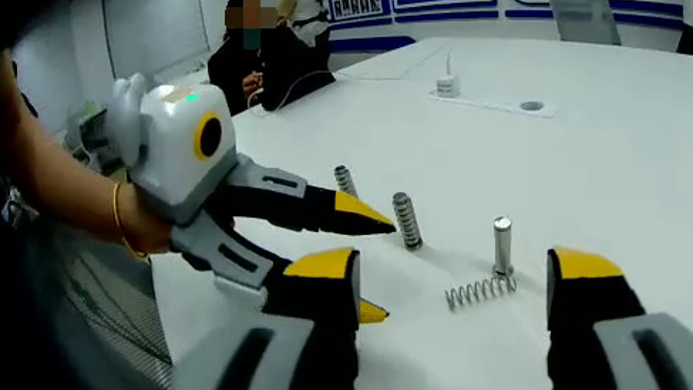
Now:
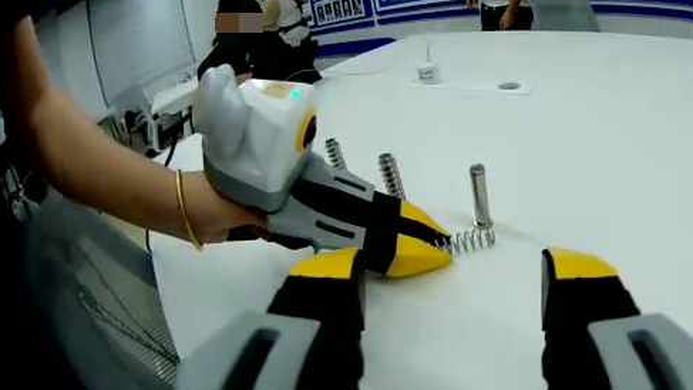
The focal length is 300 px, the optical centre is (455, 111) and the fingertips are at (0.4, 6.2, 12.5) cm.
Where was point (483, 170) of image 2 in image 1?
[508, 225]
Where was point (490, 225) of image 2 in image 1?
[510, 273]
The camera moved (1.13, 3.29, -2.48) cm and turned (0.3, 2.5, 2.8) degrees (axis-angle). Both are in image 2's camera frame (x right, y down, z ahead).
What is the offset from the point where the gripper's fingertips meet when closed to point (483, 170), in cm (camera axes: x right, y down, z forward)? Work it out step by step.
Match in image 1: (508, 225)
Lens distortion: too large to triangulate
Depth ≈ 21.7 cm
Right of the camera = (x - centre x) · depth / focal length = (483 - 455) · 21.7 / 300 = 2.0 cm
Down from the camera = (y - centre y) · depth / focal length = (170 - 111) · 21.7 / 300 = 4.3 cm
From the fingertips = (right, down, depth) - fingertips = (2.0, 4.3, 21.7) - (0.4, 6.2, 12.5) = (1.6, -1.9, 9.2) cm
If I closed now, would that point be between the fingertips? no
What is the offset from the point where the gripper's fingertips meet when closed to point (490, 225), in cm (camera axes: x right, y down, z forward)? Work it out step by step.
Match in image 1: (510, 273)
Lens distortion: too large to triangulate
Depth ≈ 23.6 cm
Right of the camera ≈ 2.9 cm
Down from the camera ≈ 9.5 cm
From the fingertips = (right, down, depth) - fingertips = (2.9, 9.5, 23.6) - (0.4, 6.2, 12.5) = (2.5, 3.3, 11.1) cm
If I closed now, would that point be between the fingertips? no
